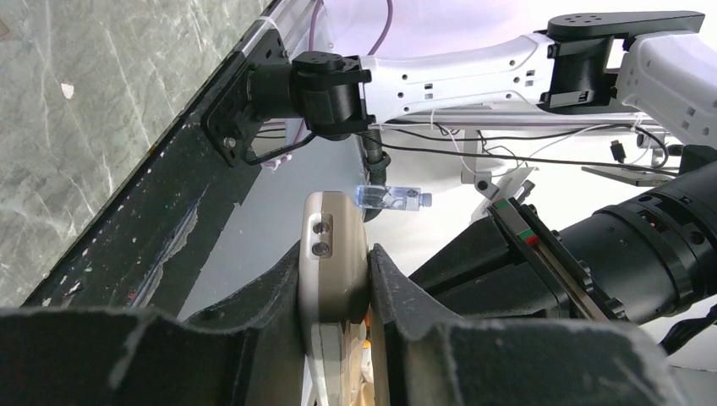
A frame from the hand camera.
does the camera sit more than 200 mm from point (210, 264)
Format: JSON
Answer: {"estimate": true}
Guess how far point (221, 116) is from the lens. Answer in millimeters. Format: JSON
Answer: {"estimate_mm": 385}
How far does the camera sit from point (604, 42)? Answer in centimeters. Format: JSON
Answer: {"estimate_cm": 35.1}
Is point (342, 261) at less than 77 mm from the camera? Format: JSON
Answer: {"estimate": false}
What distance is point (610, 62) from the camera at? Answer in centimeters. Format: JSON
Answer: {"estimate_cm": 37.1}
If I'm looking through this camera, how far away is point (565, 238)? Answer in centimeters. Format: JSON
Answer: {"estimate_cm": 17.9}
